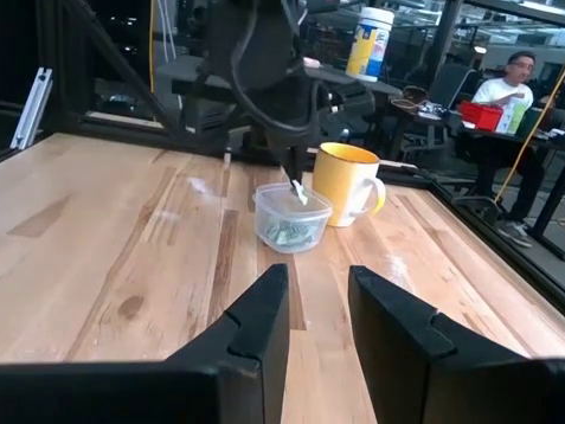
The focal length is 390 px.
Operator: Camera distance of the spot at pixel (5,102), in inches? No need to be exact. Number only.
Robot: 27
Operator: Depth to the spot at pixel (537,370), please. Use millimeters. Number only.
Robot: 37
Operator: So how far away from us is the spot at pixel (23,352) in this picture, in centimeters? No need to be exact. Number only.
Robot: 26
